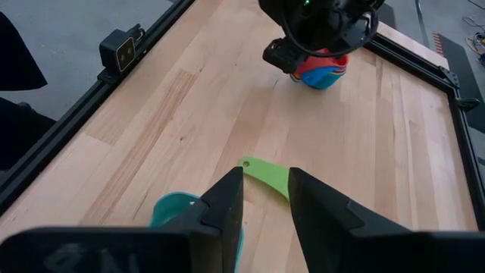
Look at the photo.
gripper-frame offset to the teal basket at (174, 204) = 8.9 cm to the left; 12.4 cm down; 14.8 cm forward
